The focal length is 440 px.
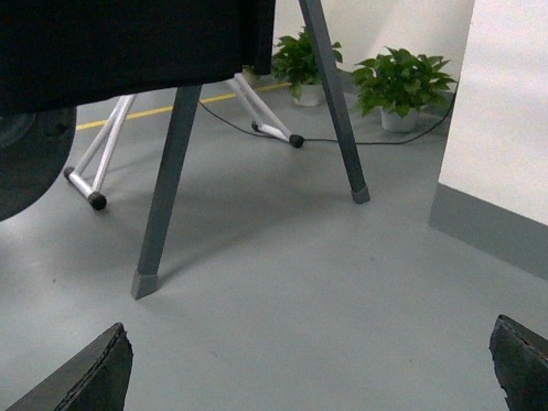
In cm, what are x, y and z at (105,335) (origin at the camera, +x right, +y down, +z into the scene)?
(-3.5, 2.7, 8.8)

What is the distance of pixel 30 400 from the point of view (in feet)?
0.228

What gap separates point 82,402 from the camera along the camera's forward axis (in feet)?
0.244

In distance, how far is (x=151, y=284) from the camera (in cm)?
96.3

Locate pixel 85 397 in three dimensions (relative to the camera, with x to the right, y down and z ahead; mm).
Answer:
(-34, 34, 75)

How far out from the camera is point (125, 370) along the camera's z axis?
9.3cm

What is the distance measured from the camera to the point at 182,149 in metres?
0.819

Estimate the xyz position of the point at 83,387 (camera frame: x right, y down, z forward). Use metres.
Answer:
(-0.034, 0.033, 0.076)

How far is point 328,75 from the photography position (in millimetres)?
1063

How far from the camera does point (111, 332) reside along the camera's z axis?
3.54 inches

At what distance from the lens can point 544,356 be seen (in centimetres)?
8.3

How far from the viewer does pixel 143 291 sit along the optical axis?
95.3 centimetres
